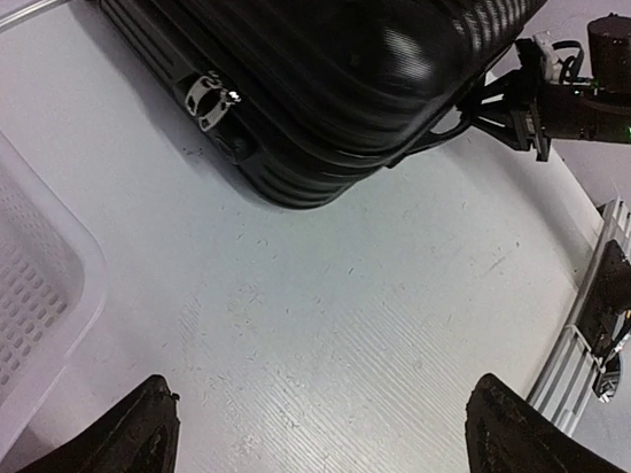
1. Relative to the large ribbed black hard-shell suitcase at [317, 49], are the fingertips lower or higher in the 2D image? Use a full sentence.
The fingertips are lower in the 2D image.
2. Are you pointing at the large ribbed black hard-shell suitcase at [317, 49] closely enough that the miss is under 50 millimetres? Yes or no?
No
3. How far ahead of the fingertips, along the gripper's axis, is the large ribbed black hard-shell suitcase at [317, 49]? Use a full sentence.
The remaining forward travel before the fingers are even with the large ribbed black hard-shell suitcase at [317, 49] is 140 millimetres.
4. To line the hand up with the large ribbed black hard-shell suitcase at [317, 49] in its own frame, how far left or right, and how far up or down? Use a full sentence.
The sideways and vertical offset from the gripper's axis to the large ribbed black hard-shell suitcase at [317, 49] is 4 millimetres to the left and 75 millimetres up.
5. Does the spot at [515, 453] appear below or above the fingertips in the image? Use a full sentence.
In the image, the spot at [515, 453] is below the fingertips.
